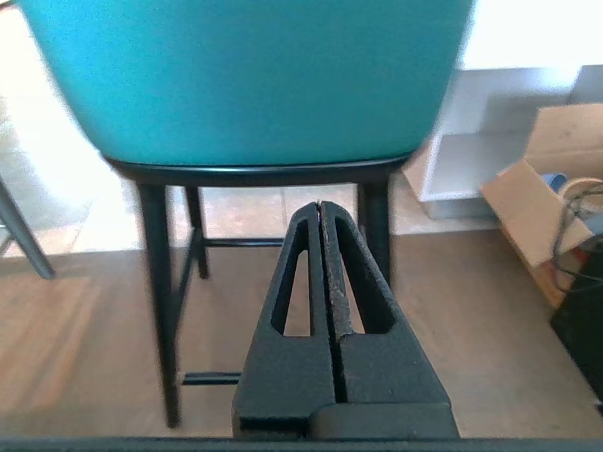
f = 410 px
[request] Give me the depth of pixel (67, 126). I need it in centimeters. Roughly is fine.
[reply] 166 cm
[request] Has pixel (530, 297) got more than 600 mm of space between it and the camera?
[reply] yes
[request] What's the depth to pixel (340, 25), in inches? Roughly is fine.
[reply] 11 in
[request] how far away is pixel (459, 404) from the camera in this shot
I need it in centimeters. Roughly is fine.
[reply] 76 cm
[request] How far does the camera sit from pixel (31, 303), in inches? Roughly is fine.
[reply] 37 in
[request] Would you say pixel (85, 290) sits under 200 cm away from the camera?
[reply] yes
